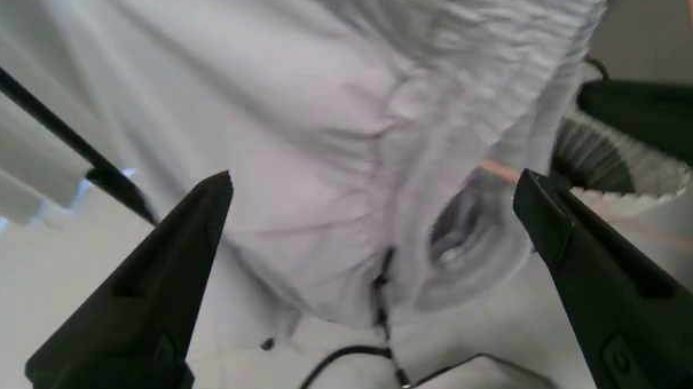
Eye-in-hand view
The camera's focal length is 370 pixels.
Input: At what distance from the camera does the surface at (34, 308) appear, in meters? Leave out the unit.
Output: 1.26
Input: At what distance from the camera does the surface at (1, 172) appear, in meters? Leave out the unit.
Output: 1.28
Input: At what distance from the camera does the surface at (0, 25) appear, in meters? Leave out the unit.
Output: 0.93
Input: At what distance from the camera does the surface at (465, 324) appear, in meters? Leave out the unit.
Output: 1.12
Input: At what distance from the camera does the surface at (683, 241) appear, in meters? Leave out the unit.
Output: 1.18
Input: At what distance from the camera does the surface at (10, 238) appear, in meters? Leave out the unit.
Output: 1.40
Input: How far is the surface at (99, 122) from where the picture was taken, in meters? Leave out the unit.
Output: 1.24
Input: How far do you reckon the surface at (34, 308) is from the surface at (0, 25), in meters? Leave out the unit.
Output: 0.91
